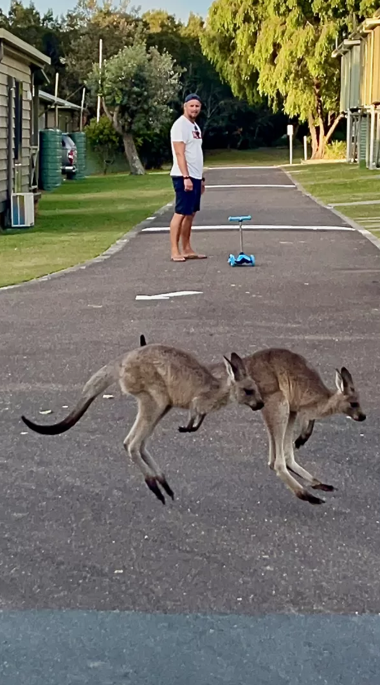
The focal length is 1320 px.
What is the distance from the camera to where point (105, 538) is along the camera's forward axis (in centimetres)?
548

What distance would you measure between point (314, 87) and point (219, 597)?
72785mm

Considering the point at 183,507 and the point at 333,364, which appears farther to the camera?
the point at 333,364

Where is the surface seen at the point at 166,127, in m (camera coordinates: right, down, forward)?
(-1.10, -10.02, 60.77)

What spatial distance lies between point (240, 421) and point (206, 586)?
103 inches

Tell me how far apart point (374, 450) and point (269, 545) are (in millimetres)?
1617

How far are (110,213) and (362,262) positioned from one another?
43.9 ft

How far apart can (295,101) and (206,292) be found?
62695 millimetres

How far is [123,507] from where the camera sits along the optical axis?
5.87 meters

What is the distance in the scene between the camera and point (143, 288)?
14.0 m

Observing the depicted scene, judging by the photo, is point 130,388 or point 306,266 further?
point 306,266

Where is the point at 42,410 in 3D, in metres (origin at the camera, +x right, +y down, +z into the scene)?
(-0.85, 0.39, 7.65)

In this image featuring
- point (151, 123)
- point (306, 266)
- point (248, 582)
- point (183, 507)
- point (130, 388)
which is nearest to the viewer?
point (130, 388)

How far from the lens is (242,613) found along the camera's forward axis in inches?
186

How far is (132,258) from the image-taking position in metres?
17.9

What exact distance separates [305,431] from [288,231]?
1984 cm

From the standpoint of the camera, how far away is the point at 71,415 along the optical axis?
3.36 m

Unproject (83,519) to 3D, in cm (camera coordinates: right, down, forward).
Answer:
(-45, 75, 570)

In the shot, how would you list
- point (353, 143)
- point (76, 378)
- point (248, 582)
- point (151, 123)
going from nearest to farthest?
point (248, 582)
point (76, 378)
point (151, 123)
point (353, 143)

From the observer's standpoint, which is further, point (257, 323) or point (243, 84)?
point (243, 84)

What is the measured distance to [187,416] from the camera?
6.60m

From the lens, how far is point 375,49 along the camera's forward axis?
5839cm

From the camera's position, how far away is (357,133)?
227 ft
